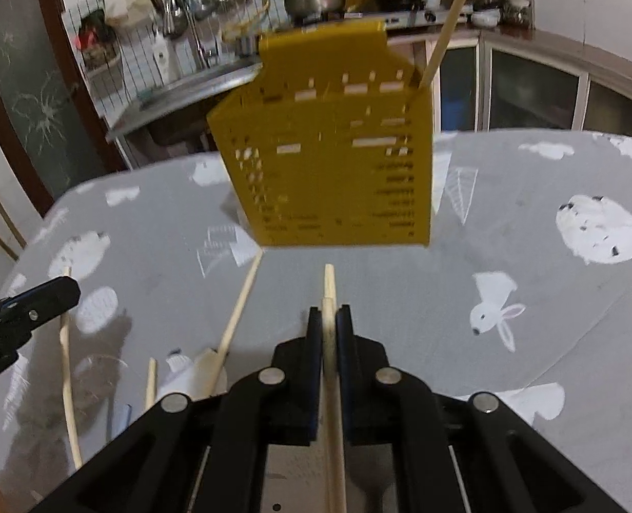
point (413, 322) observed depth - 8.0 inches
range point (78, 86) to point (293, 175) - 61.0 inches
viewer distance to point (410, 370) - 7.1 inches
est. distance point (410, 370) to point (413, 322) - 1.4 inches
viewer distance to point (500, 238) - 9.1 inches
